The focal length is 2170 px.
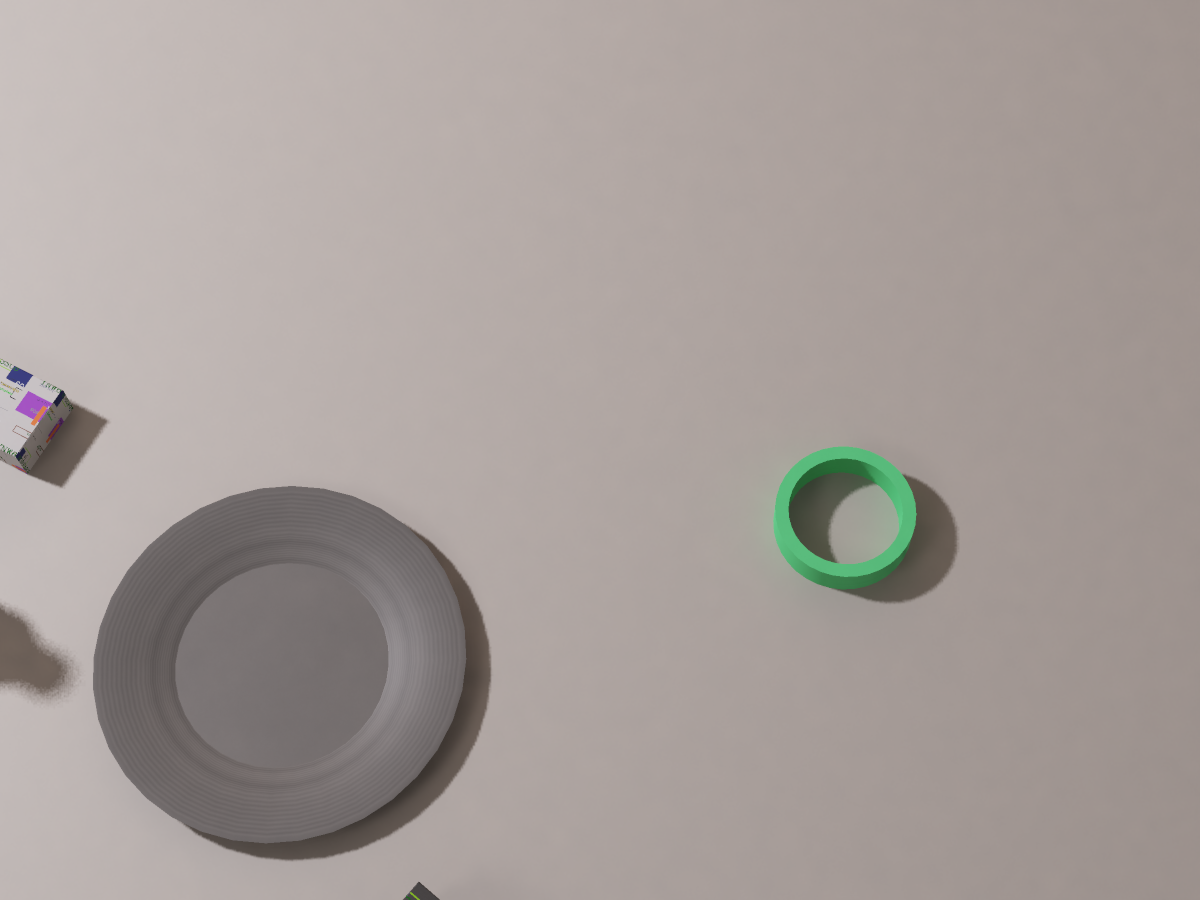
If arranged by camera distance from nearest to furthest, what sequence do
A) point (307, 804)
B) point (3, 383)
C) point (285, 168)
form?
point (307, 804) → point (3, 383) → point (285, 168)

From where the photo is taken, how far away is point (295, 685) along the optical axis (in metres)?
1.425

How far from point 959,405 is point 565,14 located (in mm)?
428

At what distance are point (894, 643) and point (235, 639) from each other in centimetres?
43.6

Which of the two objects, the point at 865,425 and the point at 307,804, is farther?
the point at 865,425

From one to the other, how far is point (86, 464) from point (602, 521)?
1.177ft

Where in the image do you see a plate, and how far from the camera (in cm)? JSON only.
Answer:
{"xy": [279, 664], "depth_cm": 143.1}

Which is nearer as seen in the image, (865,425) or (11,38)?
(865,425)

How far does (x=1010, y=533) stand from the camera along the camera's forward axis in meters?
1.461

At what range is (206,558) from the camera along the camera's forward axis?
1455 mm

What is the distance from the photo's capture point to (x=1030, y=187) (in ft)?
5.147

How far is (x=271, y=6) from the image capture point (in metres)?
1.646

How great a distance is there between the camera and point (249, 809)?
1.384 m

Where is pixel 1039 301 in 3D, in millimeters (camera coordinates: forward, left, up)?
(1531, -310, 105)

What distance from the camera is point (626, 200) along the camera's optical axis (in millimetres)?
1572

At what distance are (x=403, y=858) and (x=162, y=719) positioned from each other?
183 mm

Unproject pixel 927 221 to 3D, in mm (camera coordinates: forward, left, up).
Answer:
(1559, -235, 164)

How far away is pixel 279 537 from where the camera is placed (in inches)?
57.52
